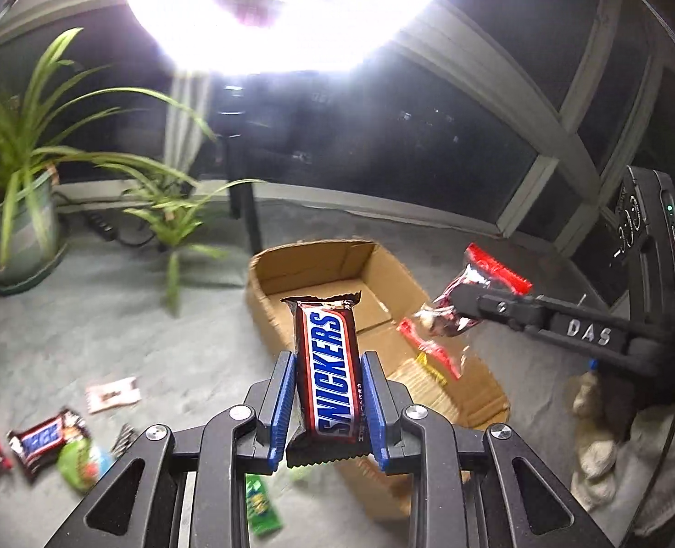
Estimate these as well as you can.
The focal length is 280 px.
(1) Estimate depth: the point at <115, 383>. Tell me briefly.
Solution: The point at <115, 383> sits about 17 cm away.
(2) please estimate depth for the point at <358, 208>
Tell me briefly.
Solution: It's 54 cm away.
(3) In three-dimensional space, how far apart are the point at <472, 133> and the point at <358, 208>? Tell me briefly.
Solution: They're about 33 cm apart.
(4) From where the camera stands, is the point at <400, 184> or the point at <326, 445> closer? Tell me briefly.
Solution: It looks like the point at <326, 445> is nearer.
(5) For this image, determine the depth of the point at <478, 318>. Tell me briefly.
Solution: It's roughly 16 cm from the lens.
